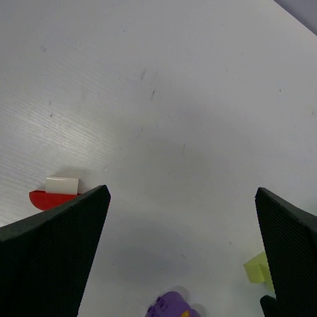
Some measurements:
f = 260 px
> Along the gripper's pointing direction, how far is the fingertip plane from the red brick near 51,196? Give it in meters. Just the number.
0.060
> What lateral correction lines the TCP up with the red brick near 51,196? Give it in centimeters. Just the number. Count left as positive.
14.3
